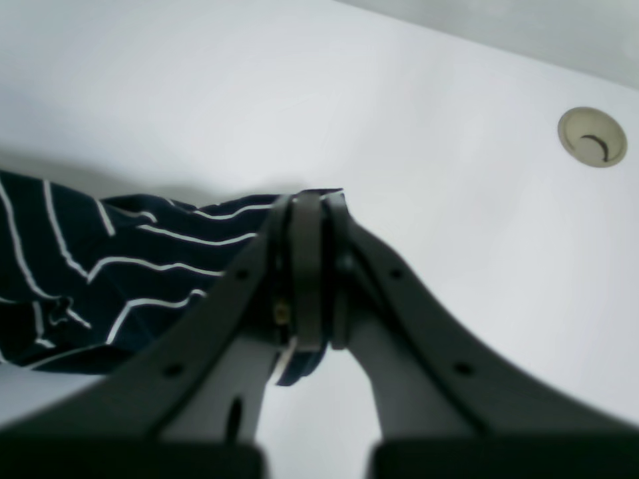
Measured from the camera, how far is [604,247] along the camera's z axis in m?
0.305

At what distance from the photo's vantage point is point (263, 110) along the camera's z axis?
0.311 metres

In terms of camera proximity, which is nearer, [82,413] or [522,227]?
[82,413]

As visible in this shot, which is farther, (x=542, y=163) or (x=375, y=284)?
(x=542, y=163)

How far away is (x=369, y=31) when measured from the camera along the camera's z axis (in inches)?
13.75

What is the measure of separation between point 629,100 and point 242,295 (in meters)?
0.453

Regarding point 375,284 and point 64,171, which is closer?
point 375,284

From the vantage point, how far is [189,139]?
11.67 inches

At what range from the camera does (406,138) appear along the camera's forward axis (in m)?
0.317

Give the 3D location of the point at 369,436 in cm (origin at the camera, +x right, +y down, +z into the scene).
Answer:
(3.4, 13.3, 24.7)

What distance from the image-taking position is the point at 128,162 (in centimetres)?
28.6

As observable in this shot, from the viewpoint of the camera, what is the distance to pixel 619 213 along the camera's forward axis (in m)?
0.316

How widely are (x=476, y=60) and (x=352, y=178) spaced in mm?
183

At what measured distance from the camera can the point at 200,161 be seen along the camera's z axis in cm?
29.2

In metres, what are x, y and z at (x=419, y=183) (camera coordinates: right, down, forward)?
(0.083, -0.046, 0.305)

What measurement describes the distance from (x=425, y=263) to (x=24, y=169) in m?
0.315

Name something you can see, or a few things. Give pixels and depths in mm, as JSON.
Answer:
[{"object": "round fitting", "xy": [592, 136], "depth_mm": 339}]

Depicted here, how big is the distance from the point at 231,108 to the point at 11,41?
0.197 metres
